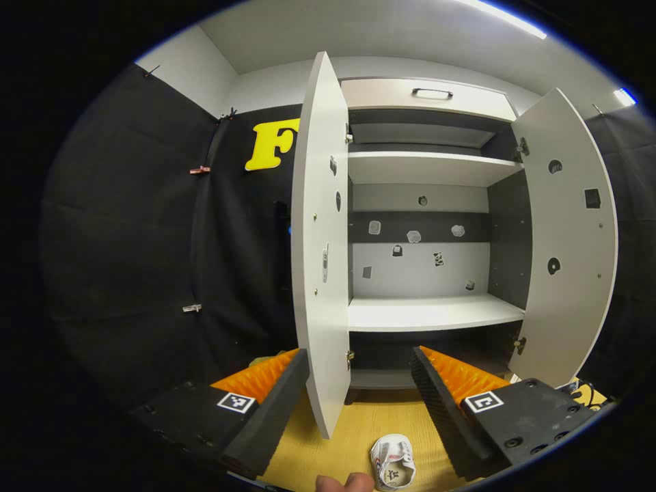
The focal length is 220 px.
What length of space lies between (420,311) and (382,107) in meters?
0.634

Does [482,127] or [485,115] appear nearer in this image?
[485,115]

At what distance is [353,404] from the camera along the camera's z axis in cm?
50.1

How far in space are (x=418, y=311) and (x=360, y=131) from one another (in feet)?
2.131

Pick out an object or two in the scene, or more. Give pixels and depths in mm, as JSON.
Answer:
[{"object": "handle", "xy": [432, 93], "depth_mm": 399}]

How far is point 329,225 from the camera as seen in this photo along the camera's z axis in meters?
0.330

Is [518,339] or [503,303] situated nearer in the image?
[518,339]

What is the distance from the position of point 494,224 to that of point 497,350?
1.602 feet

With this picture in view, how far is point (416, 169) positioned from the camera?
21.35 inches

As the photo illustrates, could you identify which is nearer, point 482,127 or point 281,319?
point 482,127

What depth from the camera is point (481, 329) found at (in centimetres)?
60.3

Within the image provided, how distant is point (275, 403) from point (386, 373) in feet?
1.821

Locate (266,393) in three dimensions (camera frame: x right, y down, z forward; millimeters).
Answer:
(-37, 88, 89)

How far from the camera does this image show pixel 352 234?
71.6cm

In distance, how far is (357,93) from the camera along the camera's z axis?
0.452m

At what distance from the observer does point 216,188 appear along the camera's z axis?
3.031 feet

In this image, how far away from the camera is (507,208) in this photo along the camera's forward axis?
48.9 cm

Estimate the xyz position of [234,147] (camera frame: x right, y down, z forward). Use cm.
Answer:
(-49.8, -55.8, 94.1)
